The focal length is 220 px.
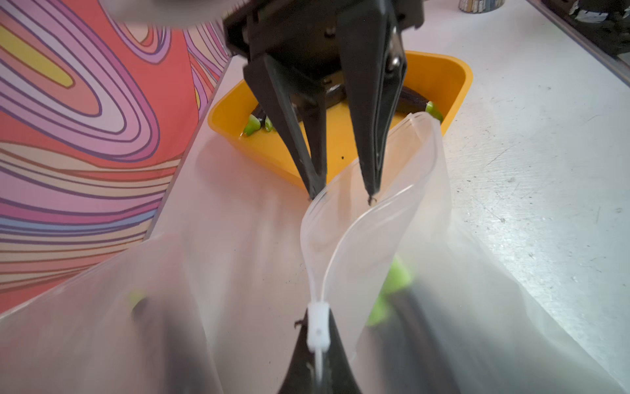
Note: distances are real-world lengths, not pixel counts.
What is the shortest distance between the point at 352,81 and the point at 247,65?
0.06 meters

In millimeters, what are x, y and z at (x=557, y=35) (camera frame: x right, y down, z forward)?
(401, -246, 364)

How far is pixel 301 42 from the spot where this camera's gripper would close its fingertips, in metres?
0.13

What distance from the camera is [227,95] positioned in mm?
390

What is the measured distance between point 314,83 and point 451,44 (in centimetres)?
42.4

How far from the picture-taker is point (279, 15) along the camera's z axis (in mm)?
113

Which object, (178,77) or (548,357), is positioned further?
(178,77)

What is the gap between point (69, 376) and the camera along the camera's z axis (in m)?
0.24

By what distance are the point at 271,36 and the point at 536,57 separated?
46.3cm

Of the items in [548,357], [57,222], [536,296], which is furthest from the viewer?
[57,222]

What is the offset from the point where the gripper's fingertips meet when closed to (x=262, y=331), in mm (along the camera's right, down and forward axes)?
(-59, 91, 144)

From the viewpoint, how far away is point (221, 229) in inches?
12.92

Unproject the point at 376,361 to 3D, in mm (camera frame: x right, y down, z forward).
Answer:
(56, 145, 202)

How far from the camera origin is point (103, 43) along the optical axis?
36.3 centimetres

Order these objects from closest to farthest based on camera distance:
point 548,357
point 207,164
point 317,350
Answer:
point 317,350, point 548,357, point 207,164

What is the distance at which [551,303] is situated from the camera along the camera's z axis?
194 millimetres

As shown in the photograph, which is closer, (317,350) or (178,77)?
(317,350)

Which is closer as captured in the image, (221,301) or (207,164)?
(221,301)

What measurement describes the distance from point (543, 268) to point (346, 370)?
25.4 cm

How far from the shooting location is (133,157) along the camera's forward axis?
388 millimetres

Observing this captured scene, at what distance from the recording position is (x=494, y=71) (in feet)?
1.18

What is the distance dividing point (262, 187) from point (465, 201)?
27.9 centimetres

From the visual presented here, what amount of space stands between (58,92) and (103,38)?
0.13 meters

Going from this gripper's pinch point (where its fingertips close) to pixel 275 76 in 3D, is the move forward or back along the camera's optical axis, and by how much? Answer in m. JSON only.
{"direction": "forward", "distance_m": 0.028}

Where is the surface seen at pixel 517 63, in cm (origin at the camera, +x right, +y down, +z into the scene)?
(32.7, -19.7, 35.5)

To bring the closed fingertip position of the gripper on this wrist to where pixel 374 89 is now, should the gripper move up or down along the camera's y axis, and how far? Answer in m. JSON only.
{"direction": "up", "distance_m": 0.097}

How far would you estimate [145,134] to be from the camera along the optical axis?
415 millimetres
